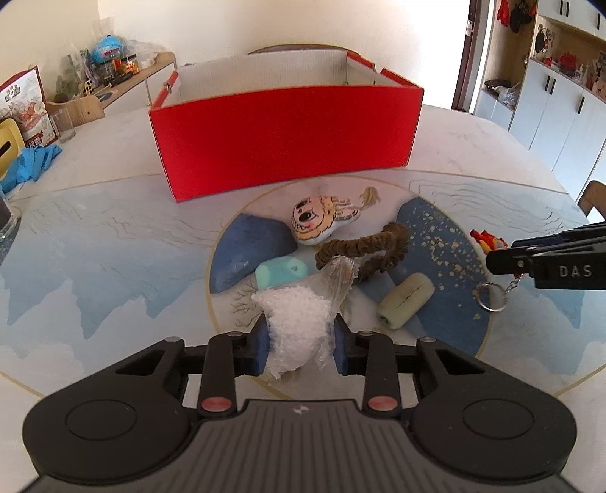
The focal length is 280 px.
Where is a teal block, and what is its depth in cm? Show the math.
Location: (282, 271)
Edges: (255, 277), (306, 265)
Apparent size = √((306 − 255)² + (277 − 265)²) = 52 px
True size ≈ 3.7 cm
Depth = focal length × true size / apparent size = 280 × 3.7 / 52 = 19.9 cm
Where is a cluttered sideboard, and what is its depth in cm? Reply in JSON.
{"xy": [125, 76], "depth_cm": 71.7}
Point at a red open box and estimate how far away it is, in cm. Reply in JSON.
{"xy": [284, 137], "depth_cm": 25.9}
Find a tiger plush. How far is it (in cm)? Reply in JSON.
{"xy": [322, 220], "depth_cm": 22.5}
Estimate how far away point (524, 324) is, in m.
0.18
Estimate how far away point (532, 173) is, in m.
0.35
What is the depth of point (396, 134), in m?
0.29
